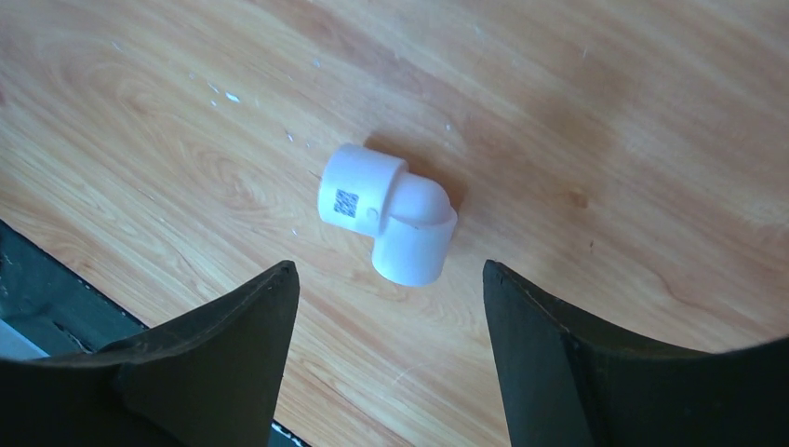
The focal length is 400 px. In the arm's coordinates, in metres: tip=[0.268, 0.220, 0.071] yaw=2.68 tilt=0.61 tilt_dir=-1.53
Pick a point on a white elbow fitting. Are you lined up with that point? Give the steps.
White elbow fitting: pixel (379, 200)
Going straight down, the gripper lands at: (394, 245)
Error right in the picture ≈ -0.005 m
Error up in the picture ≈ 0.021 m
Picture right, in the arm's axes = (cos(yaw), sin(yaw)) = (cos(2.68), sin(2.68)) = (-0.895, 0.445)
Picture up, in the arm's axes = (-sin(yaw), cos(yaw)) = (-0.445, -0.895)
Move = error right × picture right + error up × picture up = -0.005 × (-0.895, 0.445) + 0.021 × (-0.445, -0.895) = (-0.005, -0.021) m
Target = tip + move = (0.268, 0.220) + (-0.005, -0.021) = (0.263, 0.199) m
Length of the move = √((-0.005)² + (-0.021)²) = 0.022 m
Lined up (within 0.02 m)? 0.022 ≥ 0.02, so no
